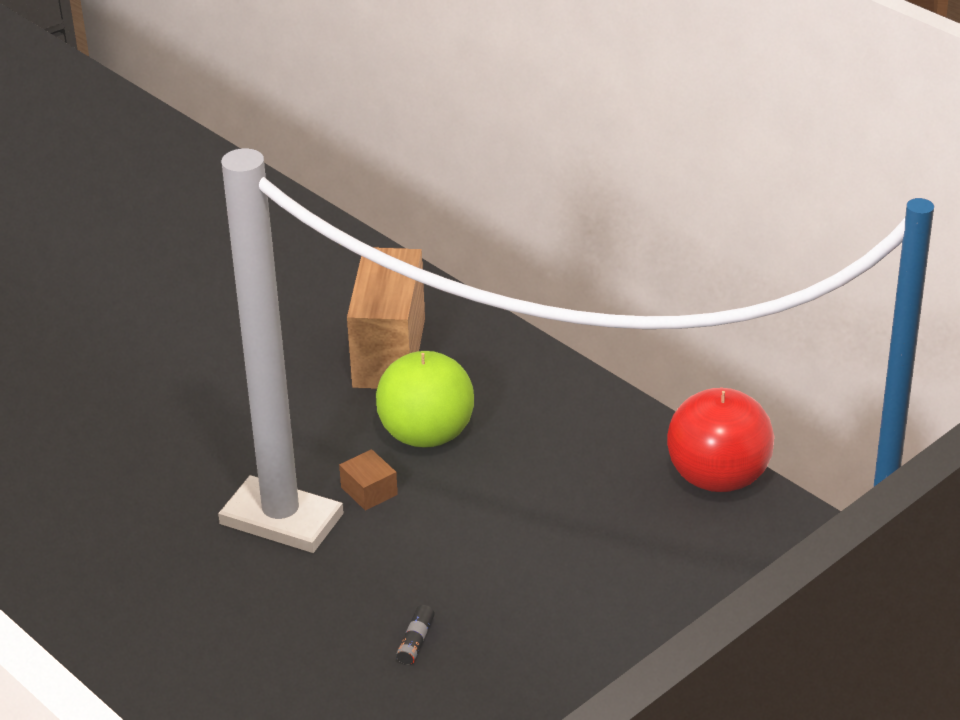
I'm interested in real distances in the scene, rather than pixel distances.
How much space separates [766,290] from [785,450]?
0.195 m

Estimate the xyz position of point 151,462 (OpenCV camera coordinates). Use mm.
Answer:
(-270, 84, 1767)

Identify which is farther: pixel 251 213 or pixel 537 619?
pixel 537 619

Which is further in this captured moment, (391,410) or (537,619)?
(391,410)

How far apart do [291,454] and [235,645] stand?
0.156 m

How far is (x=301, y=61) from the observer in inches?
104.80

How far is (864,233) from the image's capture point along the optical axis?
206.2 cm

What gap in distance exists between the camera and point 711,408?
5.525 ft

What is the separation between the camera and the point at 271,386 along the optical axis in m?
1.606

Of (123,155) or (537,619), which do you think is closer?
(537,619)

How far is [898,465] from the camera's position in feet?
4.589

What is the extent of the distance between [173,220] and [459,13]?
19.57 inches

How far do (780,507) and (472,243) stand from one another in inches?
36.53

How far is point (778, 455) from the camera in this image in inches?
90.99

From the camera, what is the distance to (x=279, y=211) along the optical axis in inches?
80.83

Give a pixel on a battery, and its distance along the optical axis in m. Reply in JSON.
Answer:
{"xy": [415, 634], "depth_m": 1.585}

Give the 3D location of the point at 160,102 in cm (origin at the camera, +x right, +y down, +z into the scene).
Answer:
(-32.9, -26.5, 221.7)

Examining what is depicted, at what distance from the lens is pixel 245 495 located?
171.0 cm
